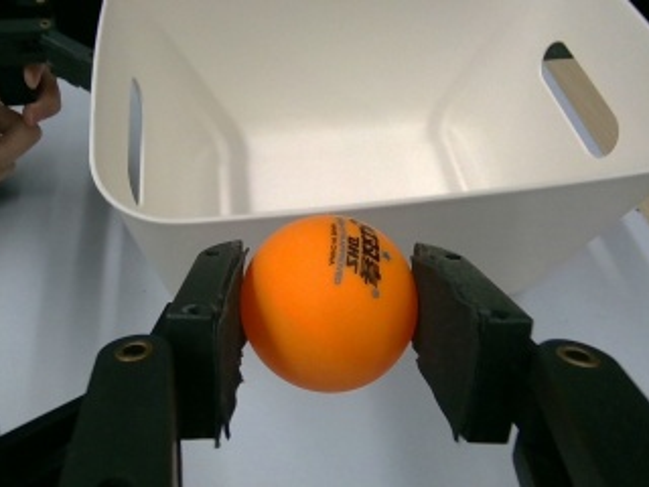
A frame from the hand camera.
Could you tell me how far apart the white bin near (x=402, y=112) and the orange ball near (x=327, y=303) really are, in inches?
Close to 12.7 in.
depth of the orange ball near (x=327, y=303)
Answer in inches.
Roughly 2.8 in.
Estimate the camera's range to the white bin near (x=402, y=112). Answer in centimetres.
35.9 cm.
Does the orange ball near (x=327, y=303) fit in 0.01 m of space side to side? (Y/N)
N
